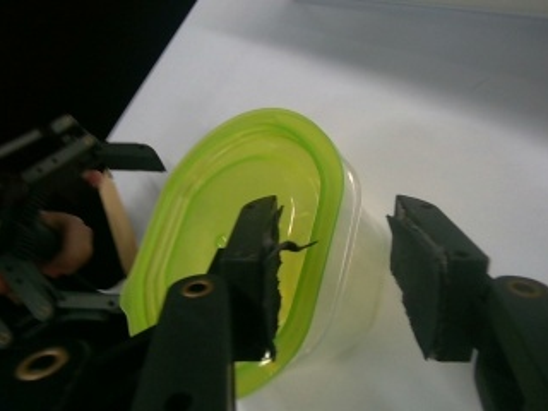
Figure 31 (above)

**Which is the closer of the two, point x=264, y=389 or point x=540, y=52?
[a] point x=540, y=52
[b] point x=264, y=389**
a

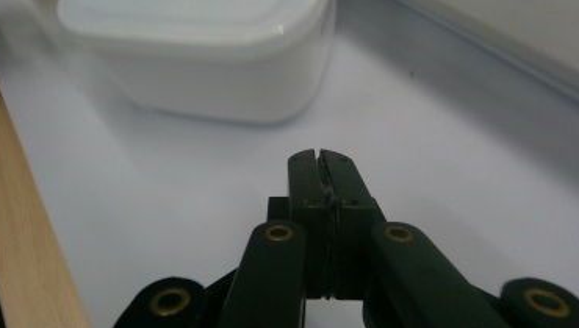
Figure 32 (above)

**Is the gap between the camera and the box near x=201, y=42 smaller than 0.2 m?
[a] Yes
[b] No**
a

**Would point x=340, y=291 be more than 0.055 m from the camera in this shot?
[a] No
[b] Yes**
b

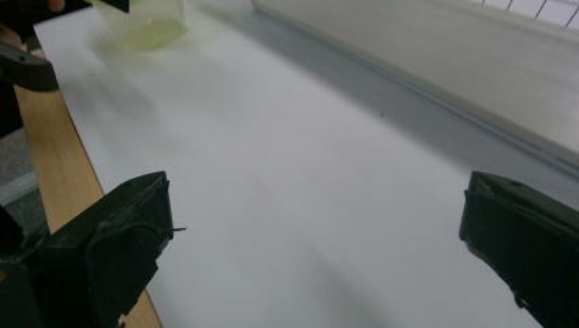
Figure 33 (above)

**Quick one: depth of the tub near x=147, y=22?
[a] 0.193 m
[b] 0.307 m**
b

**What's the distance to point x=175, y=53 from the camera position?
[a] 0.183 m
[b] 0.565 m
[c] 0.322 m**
c

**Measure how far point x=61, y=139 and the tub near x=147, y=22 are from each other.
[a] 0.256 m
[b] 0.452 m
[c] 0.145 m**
c

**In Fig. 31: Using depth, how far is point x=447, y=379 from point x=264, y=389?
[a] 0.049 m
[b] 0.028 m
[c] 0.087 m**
c

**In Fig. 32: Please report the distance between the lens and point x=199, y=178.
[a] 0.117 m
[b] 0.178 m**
b

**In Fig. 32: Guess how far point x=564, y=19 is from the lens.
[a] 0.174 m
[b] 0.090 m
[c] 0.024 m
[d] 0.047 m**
a

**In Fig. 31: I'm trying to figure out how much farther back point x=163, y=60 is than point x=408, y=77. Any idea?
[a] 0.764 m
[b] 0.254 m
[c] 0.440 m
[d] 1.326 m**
b

